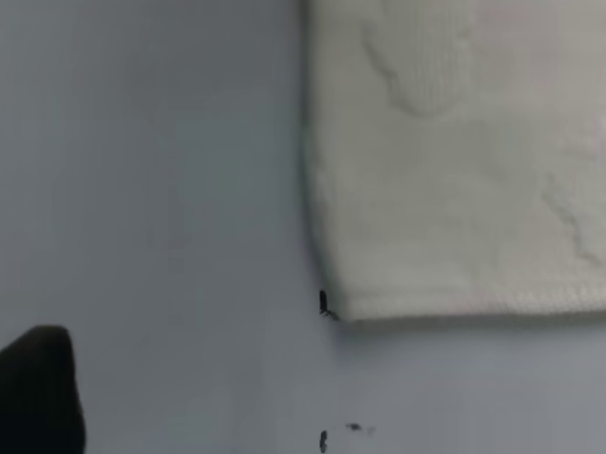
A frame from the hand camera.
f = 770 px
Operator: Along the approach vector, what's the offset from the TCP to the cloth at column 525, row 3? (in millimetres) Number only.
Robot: 112
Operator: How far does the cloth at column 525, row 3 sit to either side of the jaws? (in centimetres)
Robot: 5.3 right
